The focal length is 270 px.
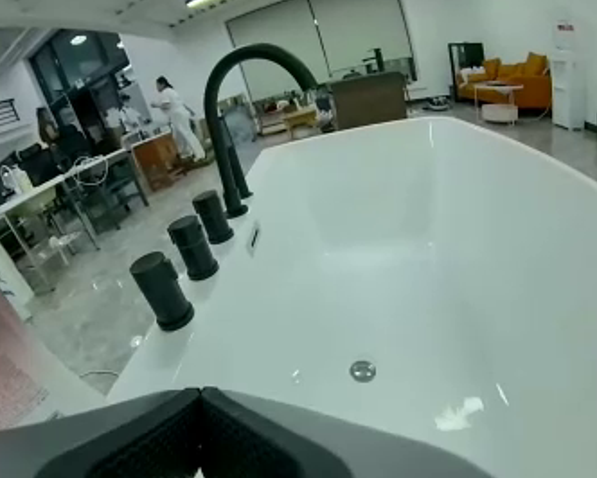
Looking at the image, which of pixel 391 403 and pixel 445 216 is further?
pixel 445 216

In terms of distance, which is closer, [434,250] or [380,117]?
[434,250]

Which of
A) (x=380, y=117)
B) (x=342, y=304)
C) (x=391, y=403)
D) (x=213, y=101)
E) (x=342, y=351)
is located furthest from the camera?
(x=380, y=117)

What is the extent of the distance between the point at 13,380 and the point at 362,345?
0.804 meters

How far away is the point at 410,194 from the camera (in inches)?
43.75

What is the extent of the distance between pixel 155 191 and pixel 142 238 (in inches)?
76.01

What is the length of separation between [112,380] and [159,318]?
909 mm

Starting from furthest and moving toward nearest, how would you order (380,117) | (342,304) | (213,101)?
(380,117) > (342,304) > (213,101)

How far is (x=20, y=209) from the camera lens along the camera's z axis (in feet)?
4.541

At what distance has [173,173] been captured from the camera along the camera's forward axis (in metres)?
4.023

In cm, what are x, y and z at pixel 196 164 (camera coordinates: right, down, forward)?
(-173.0, -136.4, 452.0)

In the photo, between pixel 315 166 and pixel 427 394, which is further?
pixel 315 166

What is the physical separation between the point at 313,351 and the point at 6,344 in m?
0.766

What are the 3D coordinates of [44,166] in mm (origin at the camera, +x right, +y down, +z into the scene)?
(-3333, -1121, 2579)

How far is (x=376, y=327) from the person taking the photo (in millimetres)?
827

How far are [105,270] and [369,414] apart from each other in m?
1.980

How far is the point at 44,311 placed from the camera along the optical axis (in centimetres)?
129.7

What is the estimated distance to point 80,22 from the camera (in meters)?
2.443

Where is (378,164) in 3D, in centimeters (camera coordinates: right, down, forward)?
(31.8, -28.9, 109.9)

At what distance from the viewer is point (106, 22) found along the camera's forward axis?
9.601 ft

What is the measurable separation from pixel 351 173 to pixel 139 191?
2828mm

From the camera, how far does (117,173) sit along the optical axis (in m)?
2.854

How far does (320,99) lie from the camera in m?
5.526
